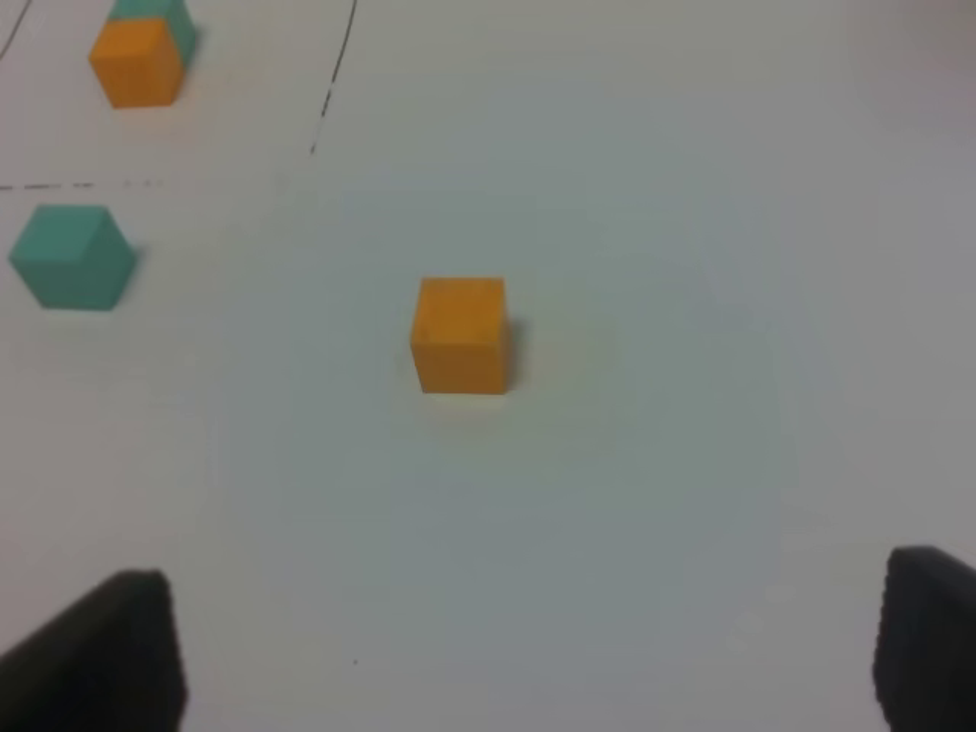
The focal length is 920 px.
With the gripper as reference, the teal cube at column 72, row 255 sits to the left.
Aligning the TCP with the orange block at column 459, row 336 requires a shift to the left.
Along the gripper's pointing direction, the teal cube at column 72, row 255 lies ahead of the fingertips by 36 cm.
